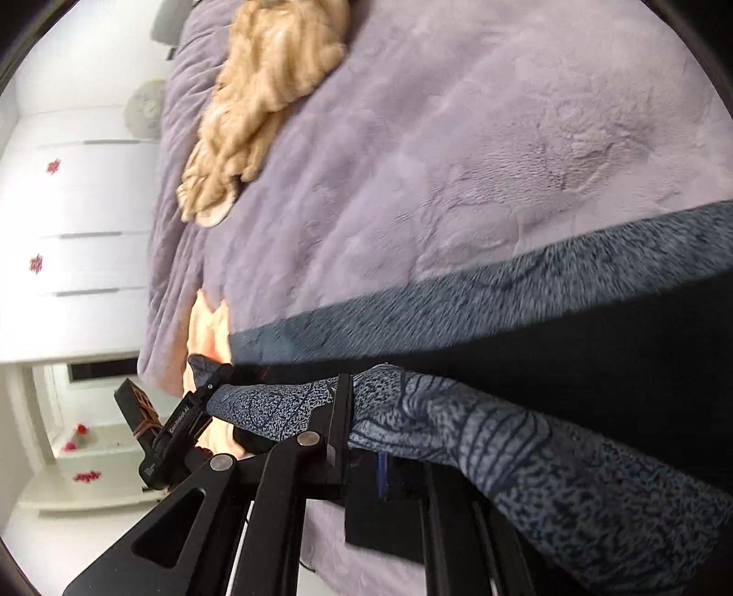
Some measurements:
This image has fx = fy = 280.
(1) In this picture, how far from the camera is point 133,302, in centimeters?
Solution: Depth: 129.2 cm.
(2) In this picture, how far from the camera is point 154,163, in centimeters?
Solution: Depth: 135.7 cm.
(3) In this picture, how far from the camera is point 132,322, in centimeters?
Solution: Depth: 128.2 cm.
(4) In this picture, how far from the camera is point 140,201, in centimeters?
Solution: Depth: 131.9 cm.
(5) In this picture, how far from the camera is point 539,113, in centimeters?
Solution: Depth: 11.3 cm.
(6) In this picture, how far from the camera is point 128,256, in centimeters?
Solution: Depth: 127.7 cm.
